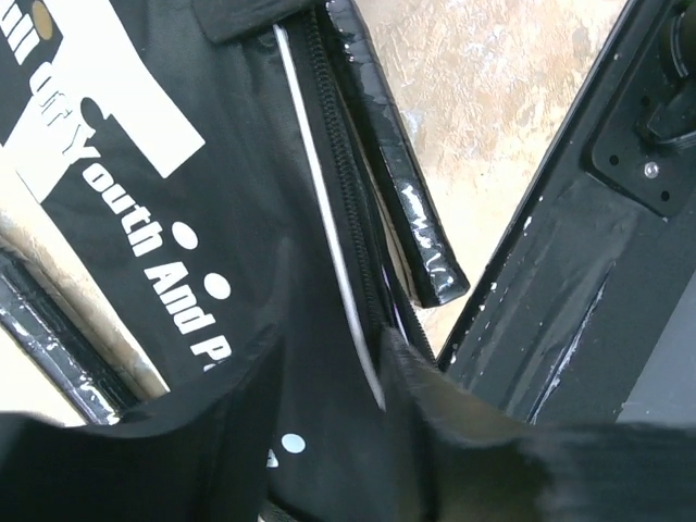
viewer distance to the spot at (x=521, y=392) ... 0.247 meters
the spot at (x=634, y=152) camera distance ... 0.248 meters
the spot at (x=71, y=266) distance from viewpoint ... 0.209 meters
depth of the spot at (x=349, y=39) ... 0.207 meters
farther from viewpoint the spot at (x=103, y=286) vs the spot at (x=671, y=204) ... the spot at (x=671, y=204)
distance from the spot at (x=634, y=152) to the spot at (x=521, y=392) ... 0.156 meters
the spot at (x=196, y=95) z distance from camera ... 0.144 meters
